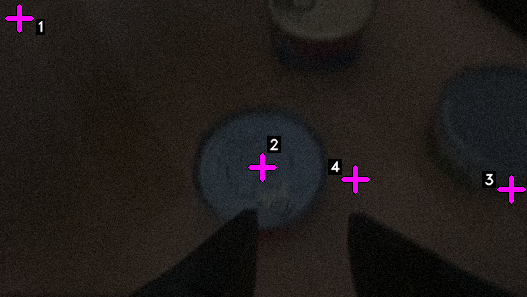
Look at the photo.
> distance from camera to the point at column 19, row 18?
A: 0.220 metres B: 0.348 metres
B
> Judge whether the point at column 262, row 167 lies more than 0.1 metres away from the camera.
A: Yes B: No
A
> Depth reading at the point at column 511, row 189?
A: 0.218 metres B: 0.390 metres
A
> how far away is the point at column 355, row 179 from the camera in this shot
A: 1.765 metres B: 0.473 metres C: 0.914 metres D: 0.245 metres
D
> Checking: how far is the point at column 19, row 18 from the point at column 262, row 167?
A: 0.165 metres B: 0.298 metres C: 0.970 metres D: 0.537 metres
B
